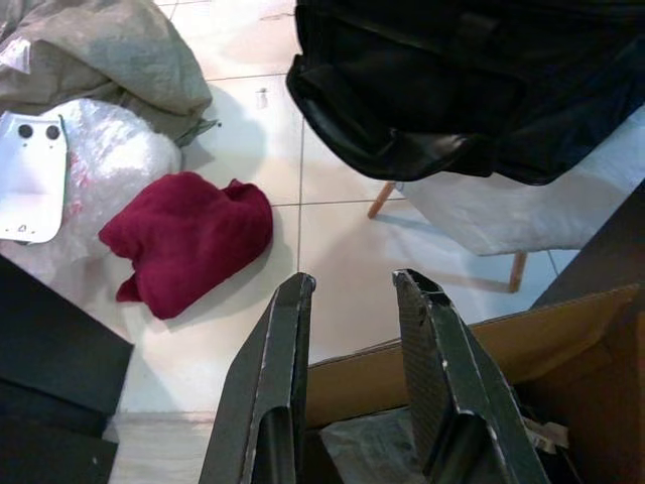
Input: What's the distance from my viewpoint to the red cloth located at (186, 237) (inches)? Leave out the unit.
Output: 32.2
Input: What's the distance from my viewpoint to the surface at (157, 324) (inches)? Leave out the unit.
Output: 33.9
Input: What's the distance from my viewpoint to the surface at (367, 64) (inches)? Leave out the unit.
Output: 19.7
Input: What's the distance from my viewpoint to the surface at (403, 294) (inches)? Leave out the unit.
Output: 4.2
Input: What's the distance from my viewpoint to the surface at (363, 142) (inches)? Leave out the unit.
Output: 22.1
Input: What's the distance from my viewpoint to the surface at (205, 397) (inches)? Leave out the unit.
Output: 30.5
